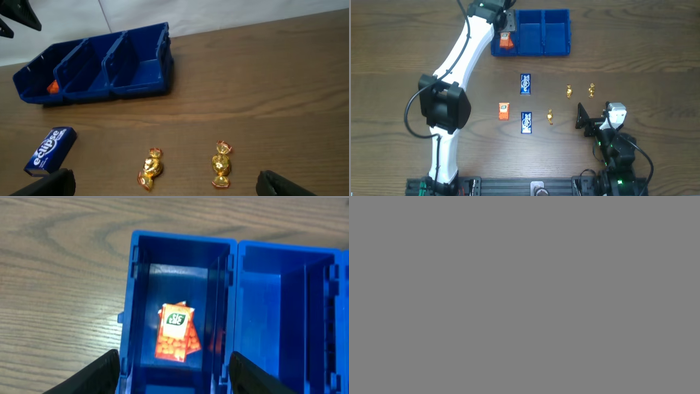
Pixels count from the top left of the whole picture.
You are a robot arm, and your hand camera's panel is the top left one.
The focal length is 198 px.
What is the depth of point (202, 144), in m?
0.267
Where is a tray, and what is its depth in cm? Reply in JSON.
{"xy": [139, 67], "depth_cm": 46.4}
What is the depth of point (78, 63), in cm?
41.6
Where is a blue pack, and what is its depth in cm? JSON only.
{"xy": [51, 149], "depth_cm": 28.4}
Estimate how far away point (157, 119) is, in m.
0.323
